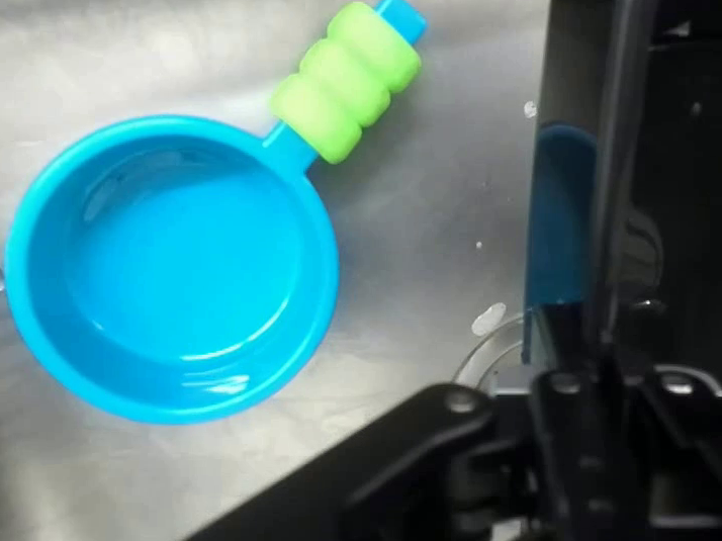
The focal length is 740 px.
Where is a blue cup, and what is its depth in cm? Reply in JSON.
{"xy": [174, 253], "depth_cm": 30.6}
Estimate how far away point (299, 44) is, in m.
0.31
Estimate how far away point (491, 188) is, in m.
0.35
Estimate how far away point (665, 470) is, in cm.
11.8
